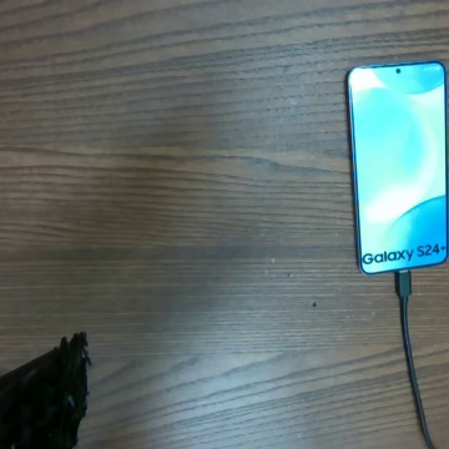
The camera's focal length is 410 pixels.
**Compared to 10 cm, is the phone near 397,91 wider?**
no

